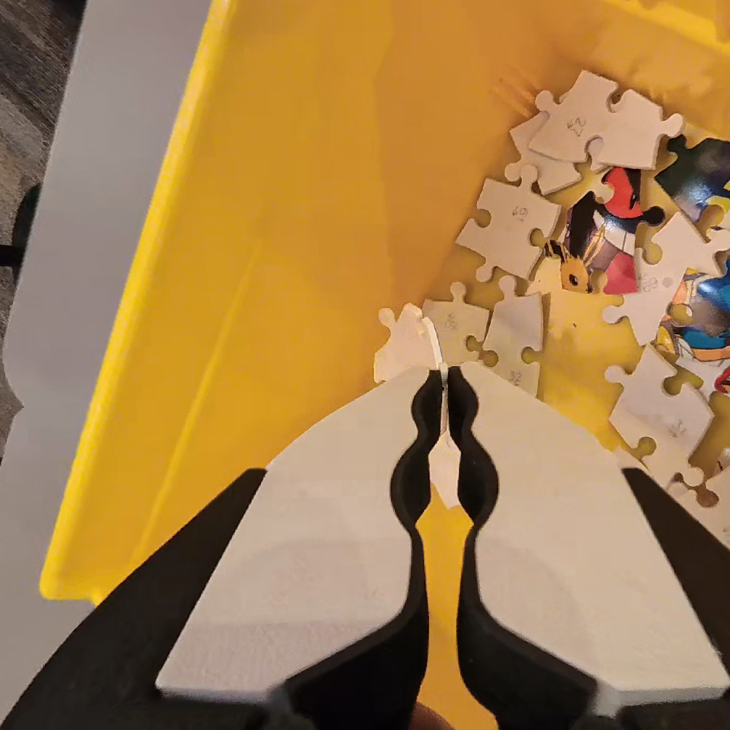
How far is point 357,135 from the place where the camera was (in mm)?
149

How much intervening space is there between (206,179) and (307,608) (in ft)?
0.313

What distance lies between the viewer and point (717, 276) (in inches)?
5.77

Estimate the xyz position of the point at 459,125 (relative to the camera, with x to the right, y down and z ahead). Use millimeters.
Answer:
(28, -66, 168)

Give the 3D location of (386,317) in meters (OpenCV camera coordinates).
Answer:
(0.009, -0.014, 0.188)

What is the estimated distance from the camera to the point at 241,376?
16.6 centimetres

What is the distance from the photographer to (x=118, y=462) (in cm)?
16.0

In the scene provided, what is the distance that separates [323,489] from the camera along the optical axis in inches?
3.57

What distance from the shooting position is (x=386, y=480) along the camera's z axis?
0.091 metres

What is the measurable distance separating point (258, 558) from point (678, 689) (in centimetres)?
5.4

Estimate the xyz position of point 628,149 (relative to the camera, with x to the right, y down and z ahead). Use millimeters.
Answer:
(75, -60, 160)

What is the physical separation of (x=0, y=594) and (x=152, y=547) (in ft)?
1.216

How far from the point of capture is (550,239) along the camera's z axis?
17.9cm

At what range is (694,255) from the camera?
151 millimetres

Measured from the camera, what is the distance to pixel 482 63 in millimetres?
158
